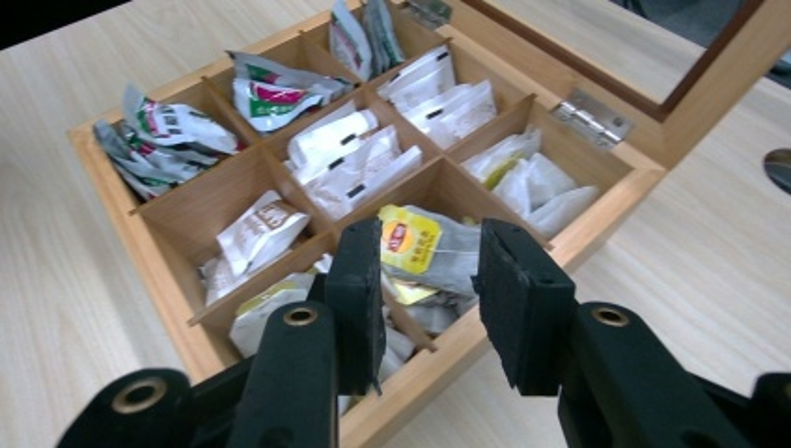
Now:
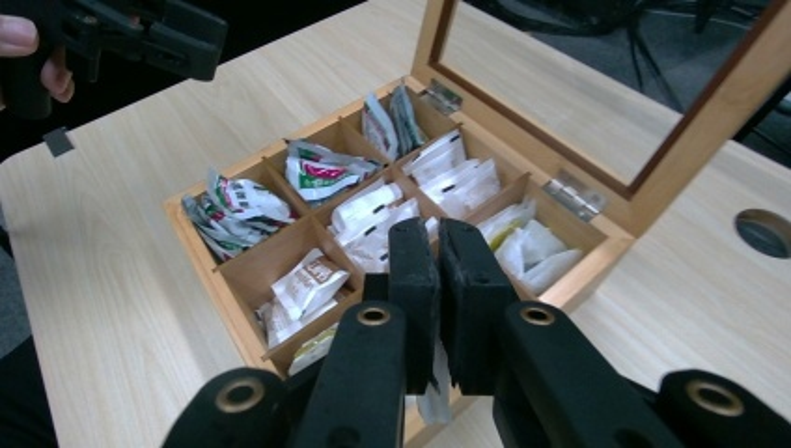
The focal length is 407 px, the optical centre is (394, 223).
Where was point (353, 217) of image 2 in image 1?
[316, 149]
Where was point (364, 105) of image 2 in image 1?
[332, 17]
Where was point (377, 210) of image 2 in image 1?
[346, 140]
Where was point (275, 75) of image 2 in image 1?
[230, 0]
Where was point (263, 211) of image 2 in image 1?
[198, 138]
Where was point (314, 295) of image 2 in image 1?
[264, 244]
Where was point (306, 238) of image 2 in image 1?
[258, 175]
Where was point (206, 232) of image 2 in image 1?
[124, 166]
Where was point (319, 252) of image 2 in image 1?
[276, 196]
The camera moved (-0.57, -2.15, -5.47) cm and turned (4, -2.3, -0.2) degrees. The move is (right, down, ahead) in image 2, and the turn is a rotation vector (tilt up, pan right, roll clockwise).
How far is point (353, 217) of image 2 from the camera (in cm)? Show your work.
Match in image 1: (316, 149)
Lens distortion: small
Without the rotation = (316, 149) rotated by (-4, 2.3, 0.2) degrees = (334, 178)
Disparity in y = 178 - 217 = -39 px
Pixels from centre = 178 - 223 = -45 px
Depth = (focal length * move down - pixels from centre * move ahead) / disparity = (407 * (-2.15) - (-45) * (-5.47)) / (-39) = (-875.05 - 246.15) / (-39) = -1121.2 / (-39) = 28.7 cm
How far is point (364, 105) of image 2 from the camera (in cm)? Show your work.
Match in image 1: (332, 17)
Lens distortion: small
Without the rotation = (332, 17) rotated by (-4, 2.3, 0.2) degrees = (351, 52)
Disparity in y = 52 - 105 = -53 px
Pixels from centre = 52 - 223 = -171 px
Depth = (focal length * move down - pixels from centre * move ahead) / disparity = (407 * (-2.15) - (-171) * (-5.47)) / (-53) = (-875.05 - 935.37) / (-53) = -1810.42 / (-53) = 34.2 cm
